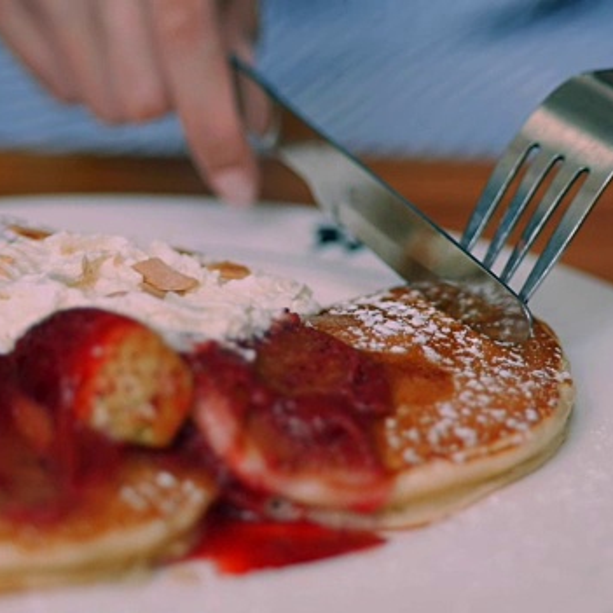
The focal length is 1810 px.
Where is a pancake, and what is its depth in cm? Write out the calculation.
Location: (453, 404)
Edge pixels: (379, 292), (502, 484)
Apparent size = sqrt((502 - 379)^2 + (484 - 292)^2) = 228 px
Physical size ≈ 4.7 cm
Distance = focal length * physical size / apparent size = 1810 * 4.7 / 228 = 37.3 cm
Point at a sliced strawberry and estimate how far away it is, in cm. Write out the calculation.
Location: (296, 418)
Edge pixels: (192, 355), (388, 474)
Apparent size = sqrt((388 - 192)^2 + (474 - 355)^2) = 229 px
Physical size ≈ 4.4 cm
Distance = focal length * physical size / apparent size = 1810 * 4.4 / 229 = 34.8 cm
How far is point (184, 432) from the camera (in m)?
0.349
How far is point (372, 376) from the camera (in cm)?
37.6
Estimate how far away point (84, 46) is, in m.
0.519
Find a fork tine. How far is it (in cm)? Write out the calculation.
Location: (564, 231)
Edge pixels: (523, 299), (608, 173)
Apparent size = sqrt((608 - 523)^2 + (299 - 173)^2) = 152 px
Physical size ≈ 3.3 cm
Distance = focal length * physical size / apparent size = 1810 * 3.3 / 152 = 39.3 cm
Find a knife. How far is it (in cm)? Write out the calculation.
Location: (379, 212)
Edge pixels: (233, 65), (526, 337)
Apparent size = sqrt((526 - 233)^2 + (337 - 65)^2) = 400 px
Physical size ≈ 9.7 cm
Distance = focal length * physical size / apparent size = 1810 * 9.7 / 400 = 43.9 cm
